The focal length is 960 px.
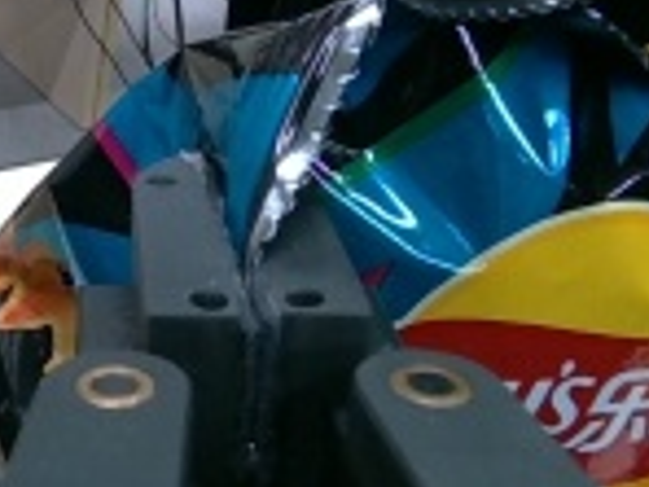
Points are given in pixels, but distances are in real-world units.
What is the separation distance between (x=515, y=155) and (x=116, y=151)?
5.6 cm

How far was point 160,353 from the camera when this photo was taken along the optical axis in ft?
0.27

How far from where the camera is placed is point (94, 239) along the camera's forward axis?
13.6cm

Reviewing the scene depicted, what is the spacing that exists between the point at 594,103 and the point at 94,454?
0.09m

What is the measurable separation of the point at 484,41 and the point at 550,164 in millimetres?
17

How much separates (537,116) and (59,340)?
71mm

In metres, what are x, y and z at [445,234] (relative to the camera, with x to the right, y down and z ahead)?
(0.014, -0.001, 0.122)

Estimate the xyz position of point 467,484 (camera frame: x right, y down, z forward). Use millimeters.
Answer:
(9, 16, 66)

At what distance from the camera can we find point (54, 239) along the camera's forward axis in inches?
5.46

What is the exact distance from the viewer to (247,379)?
0.09 meters

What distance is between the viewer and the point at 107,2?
1.75 meters

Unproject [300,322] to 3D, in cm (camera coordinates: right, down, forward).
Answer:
(-0.2, 0.7, 8.4)

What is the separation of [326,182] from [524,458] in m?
0.05

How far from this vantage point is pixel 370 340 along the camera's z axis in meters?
0.09

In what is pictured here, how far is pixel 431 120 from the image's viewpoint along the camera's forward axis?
119mm

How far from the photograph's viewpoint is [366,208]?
117 millimetres

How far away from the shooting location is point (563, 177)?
4.93 inches
